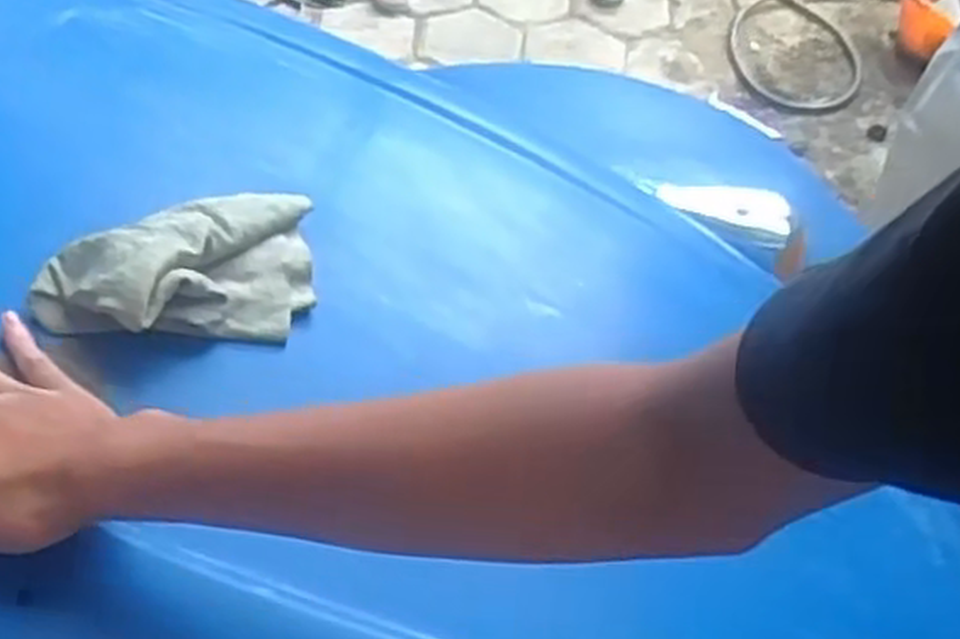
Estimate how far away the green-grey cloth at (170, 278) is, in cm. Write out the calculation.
Opposite edges: (30, 285), (316, 296)
Real size ≈ 15.7 cm
Apparent size = √((316 - 30)² + (296 - 285)²) = 286 px
Focal length ≈ 1100 px
Depth = focal length × real size / apparent size = 1100 × 15.7 / 286 = 60.4 cm
